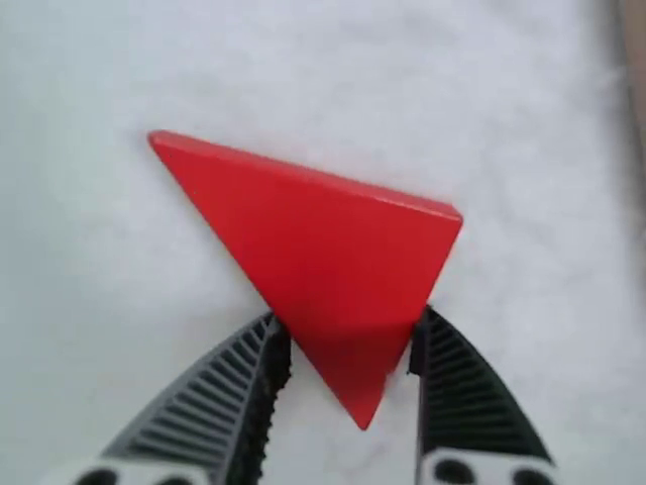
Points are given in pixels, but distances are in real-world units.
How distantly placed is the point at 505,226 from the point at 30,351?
0.457ft

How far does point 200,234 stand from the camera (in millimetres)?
120

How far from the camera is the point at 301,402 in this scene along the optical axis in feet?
0.474

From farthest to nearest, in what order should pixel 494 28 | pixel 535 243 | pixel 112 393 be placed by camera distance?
pixel 112 393, pixel 535 243, pixel 494 28

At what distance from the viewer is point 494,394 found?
0.092 m

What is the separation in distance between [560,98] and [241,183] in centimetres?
7.4

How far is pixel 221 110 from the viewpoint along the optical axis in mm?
106

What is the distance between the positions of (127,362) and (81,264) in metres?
0.034

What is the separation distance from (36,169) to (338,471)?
0.419ft

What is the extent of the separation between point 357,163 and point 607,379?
10.0cm

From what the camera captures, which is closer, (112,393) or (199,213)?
(199,213)

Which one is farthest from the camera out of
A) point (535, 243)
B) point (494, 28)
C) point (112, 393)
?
point (112, 393)

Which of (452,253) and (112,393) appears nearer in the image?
(452,253)

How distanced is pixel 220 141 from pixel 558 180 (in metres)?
0.082

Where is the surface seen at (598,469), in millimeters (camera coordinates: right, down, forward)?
(93, 76, 153)

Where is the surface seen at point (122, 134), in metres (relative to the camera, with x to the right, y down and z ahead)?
(-0.047, -0.026, 0.108)

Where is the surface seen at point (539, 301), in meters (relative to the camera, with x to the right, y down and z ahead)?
(0.059, 0.016, 0.125)

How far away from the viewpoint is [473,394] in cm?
9.3

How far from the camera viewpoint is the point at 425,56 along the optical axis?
0.327ft

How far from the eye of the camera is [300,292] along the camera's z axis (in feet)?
0.382

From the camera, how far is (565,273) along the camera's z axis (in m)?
0.121

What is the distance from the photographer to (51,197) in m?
0.115

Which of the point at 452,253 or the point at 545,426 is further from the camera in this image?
the point at 545,426
